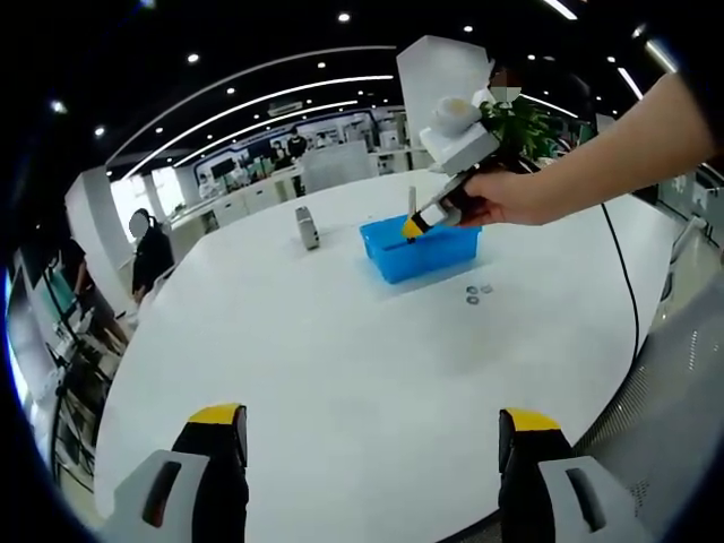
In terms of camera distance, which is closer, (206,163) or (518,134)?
(518,134)

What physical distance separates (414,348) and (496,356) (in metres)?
0.086

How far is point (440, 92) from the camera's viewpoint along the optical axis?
2.106 metres

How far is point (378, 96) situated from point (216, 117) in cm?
348.3

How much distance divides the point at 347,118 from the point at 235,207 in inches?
151.29

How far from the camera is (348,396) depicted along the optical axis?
211mm

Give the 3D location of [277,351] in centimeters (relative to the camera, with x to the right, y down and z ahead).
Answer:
(-12.0, 7.3, 27.2)

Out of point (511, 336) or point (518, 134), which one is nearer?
point (511, 336)

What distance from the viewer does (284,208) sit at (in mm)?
869

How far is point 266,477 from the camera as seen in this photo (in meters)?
0.147

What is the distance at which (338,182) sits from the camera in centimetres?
148.0

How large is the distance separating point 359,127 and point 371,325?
5.662 m

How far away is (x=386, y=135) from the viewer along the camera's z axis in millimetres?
2714

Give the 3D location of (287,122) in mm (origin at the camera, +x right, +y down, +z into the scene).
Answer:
(-1945, -3781, 4075)

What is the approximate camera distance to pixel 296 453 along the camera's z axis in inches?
6.62

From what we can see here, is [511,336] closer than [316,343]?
Yes

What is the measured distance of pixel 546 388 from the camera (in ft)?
0.558

